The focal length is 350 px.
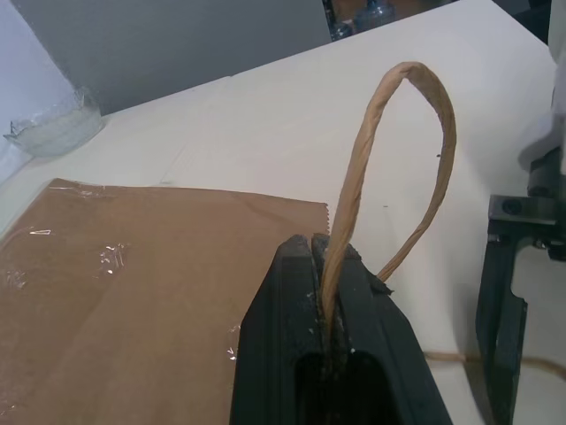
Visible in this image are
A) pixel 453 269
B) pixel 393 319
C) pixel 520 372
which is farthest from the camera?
pixel 453 269

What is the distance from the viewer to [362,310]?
2.43 inches

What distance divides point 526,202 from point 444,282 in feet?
0.190

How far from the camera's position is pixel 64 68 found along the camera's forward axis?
737 mm

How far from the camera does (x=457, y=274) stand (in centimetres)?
17.2

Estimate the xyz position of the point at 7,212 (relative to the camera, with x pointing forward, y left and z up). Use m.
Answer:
(0.496, 0.400, 0.005)

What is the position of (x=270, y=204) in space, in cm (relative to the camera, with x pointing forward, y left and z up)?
(26.4, 1.1, 0.8)

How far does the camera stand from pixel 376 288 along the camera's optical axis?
68 mm

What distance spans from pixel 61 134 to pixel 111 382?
1.787 ft

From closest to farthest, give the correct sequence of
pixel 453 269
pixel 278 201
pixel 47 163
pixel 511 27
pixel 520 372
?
pixel 520 372
pixel 453 269
pixel 278 201
pixel 511 27
pixel 47 163

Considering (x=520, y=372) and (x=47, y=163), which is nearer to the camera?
(x=520, y=372)

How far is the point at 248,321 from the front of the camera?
0.064m

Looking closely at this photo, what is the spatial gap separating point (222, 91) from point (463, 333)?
0.518 metres

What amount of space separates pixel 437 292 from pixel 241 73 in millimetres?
532

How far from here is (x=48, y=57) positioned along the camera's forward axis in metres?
0.717

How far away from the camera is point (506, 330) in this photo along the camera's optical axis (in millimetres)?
126

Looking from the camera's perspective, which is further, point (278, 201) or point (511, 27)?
point (511, 27)

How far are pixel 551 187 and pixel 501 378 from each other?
74 mm

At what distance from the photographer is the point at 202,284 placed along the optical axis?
8.76 inches

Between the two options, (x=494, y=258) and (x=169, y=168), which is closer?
(x=494, y=258)

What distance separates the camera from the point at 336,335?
60 millimetres

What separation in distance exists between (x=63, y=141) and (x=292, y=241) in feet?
2.165

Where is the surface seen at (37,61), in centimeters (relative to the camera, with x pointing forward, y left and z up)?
(69.4, 50.0, 31.2)
